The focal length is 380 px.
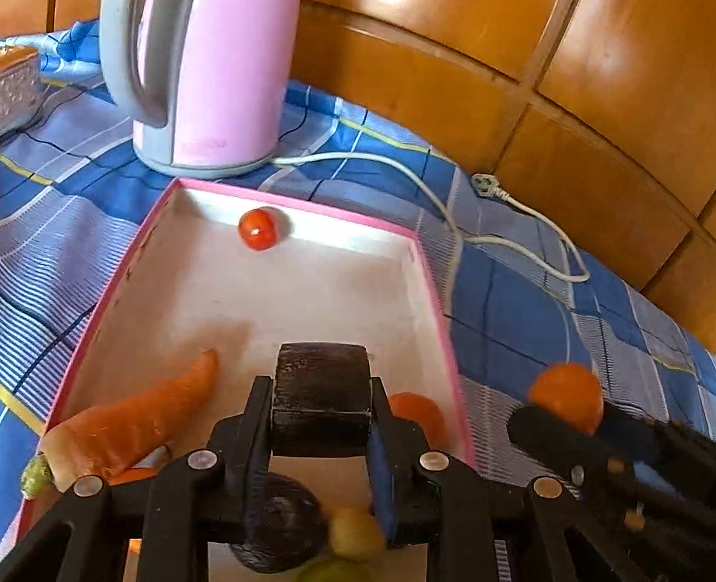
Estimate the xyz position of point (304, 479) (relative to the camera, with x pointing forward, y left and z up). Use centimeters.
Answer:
(16.1, 2.3, -8.8)

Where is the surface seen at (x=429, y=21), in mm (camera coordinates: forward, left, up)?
(366, -96, 320)

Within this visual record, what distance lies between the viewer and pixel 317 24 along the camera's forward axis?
386 millimetres

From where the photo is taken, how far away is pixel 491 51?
0.377m

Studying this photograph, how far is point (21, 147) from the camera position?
0.254 m

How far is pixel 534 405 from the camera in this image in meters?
0.126

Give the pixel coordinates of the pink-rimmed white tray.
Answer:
(434,282)

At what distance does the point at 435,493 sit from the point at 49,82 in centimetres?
61.2

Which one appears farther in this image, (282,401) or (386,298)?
(386,298)

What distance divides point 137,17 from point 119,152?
0.166 meters

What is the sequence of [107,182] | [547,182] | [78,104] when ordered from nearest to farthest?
1. [107,182]
2. [78,104]
3. [547,182]

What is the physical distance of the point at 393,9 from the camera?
0.363m

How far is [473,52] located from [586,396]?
0.423 metres

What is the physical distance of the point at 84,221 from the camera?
21.9cm

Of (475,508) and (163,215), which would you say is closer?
(475,508)

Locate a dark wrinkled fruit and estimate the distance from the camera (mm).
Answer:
(281,527), 124 mm

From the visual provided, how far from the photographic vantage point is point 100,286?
7.50 inches

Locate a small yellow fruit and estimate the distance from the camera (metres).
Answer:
[355,532], 0.131 metres

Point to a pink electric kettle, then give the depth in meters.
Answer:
(208, 36), 0.211 meters

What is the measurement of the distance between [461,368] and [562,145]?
367 millimetres

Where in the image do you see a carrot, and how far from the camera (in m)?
(132, 423), 0.120 m

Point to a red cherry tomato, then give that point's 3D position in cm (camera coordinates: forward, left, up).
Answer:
[258, 228], at (24.3, 6.6, 4.1)

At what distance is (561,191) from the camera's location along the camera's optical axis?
1.554 feet
